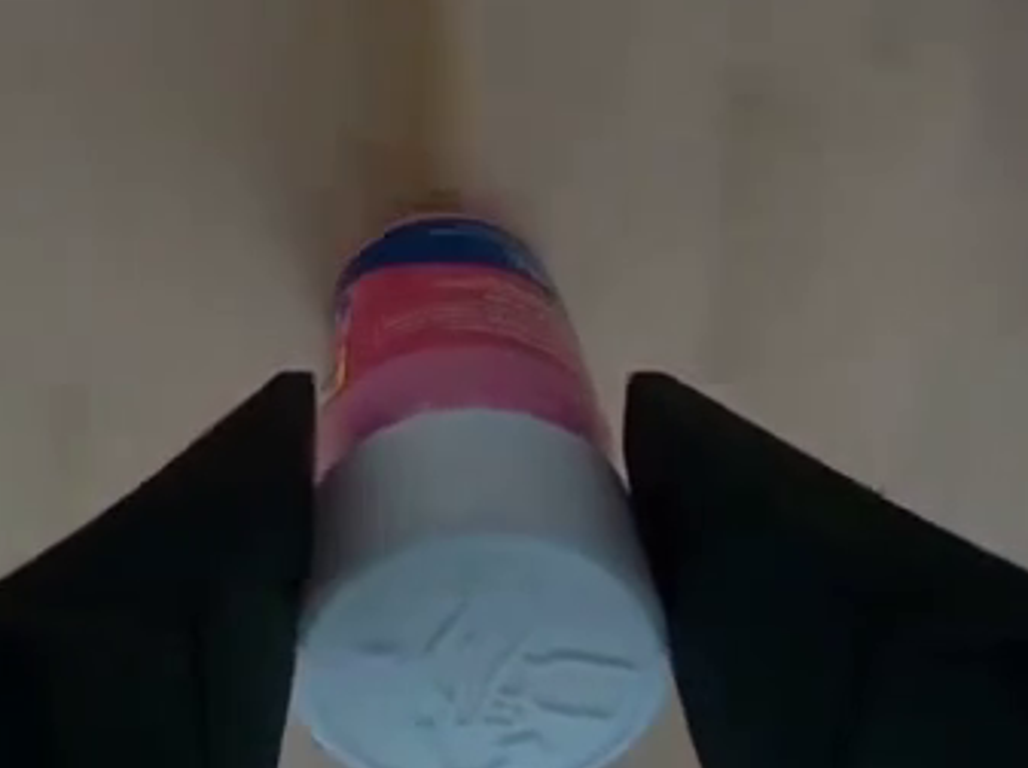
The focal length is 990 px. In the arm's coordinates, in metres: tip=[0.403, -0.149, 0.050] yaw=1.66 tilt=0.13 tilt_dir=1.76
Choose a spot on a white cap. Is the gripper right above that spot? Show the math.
White cap: at (462, 510)
Going straight down, the gripper lands at: (481, 431)
Offset right in the image ~ -0.007 m
Offset up in the image ~ 0.007 m, ignoring height (the point only appears below the landing spot because of the viewpoint)
Image right, in the arm's axes = (cos(yaw), sin(yaw)) = (cos(1.66), sin(1.66)) = (-0.089, 0.996)
Image up, in the arm's axes = (-sin(yaw), cos(yaw)) = (-0.996, -0.089)
Move = offset right * image right + offset up * image up = -0.007 * (-0.089, 0.996) + 0.007 * (-0.996, -0.089) = (-0.006, -0.008) m
New position = tip + move = (0.403, -0.149) + (-0.006, -0.008) = (0.397, -0.157) m
Distance to move = sqrt((-0.006)**2 + (-0.008)**2) = 0.010 m
Lined up (within 0.02 m)? 0.010 < 0.02, so yes
